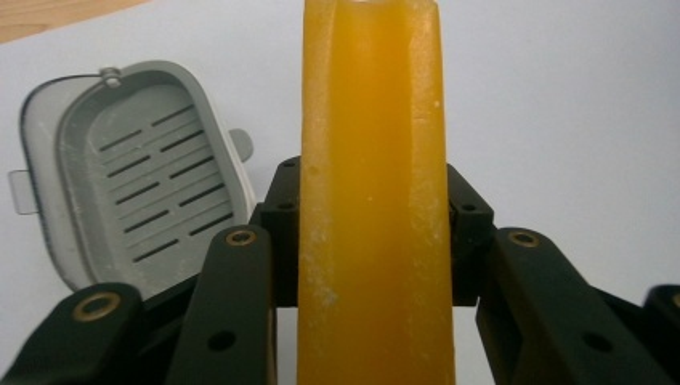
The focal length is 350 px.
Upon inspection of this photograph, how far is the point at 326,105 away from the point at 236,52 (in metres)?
0.203

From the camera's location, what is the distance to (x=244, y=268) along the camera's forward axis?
0.219 ft

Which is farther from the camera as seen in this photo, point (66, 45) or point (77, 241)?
point (66, 45)

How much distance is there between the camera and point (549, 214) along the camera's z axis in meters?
0.252

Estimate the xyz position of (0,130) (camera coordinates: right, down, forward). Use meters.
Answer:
(-0.204, -0.037, 0.208)

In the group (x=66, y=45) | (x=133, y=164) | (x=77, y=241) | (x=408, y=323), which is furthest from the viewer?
(x=66, y=45)

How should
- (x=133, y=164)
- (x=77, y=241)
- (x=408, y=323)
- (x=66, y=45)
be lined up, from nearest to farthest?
(x=408, y=323) → (x=77, y=241) → (x=133, y=164) → (x=66, y=45)

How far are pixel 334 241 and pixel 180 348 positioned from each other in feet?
0.112

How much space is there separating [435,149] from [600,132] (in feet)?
0.934

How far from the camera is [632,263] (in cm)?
25.1

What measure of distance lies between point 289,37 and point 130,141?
0.139 meters

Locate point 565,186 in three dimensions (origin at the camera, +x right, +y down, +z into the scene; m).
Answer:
(0.170, -0.004, 0.261)

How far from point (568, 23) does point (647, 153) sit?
134mm

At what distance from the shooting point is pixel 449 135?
258 mm

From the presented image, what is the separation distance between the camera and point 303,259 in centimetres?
7.4

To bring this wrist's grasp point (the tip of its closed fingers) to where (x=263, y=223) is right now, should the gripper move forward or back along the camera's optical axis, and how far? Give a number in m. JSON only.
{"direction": "back", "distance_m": 0.024}

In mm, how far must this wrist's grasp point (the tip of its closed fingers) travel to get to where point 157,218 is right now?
119

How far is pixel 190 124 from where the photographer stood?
0.605 feet

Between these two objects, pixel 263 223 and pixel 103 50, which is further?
pixel 103 50

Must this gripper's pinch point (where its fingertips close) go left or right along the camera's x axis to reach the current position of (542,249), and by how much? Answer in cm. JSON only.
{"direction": "right", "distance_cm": 3.7}

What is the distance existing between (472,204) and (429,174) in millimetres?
16

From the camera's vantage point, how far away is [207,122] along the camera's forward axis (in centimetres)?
17.7

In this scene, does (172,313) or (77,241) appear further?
(77,241)

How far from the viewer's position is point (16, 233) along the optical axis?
7.59 inches

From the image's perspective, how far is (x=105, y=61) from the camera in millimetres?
232

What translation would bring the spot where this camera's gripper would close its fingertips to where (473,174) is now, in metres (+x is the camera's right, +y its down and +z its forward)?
(0.092, -0.009, 0.144)

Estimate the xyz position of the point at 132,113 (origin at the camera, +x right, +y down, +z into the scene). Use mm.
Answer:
(-113, -44, 189)
